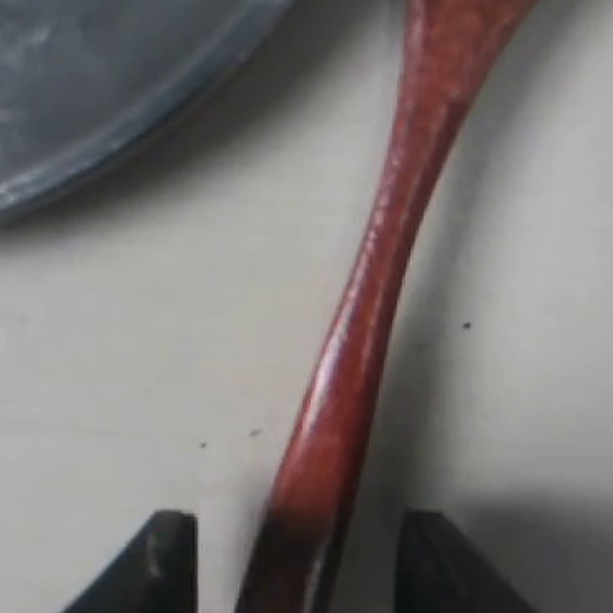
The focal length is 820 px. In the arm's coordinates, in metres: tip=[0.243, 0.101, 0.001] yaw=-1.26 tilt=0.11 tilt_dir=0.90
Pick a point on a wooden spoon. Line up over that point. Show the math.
Wooden spoon: pixel (357, 354)
Where the gripper would land: (301, 561)
Offset right in the image ≈ 0.007 m
Offset up in the image ≈ 0.031 m
Image right, in the arm's axes = (cos(yaw), sin(yaw)) = (cos(-1.26), sin(-1.26)) = (0.306, -0.952)
Image up, in the arm's axes = (-sin(yaw), cos(yaw)) = (0.952, 0.306)
Move = offset right × image right + offset up × image up = 0.007 × (0.306, -0.952) + 0.031 × (0.952, 0.306) = (0.032, 0.003) m
Goal = tip + move = (0.243, 0.101) + (0.032, 0.003) = (0.275, 0.104) m
Length of the move = √(0.032² + 0.003²) = 0.032 m
Lined up before the move (within 0.02 m)? 0.032 ≥ 0.02, so no
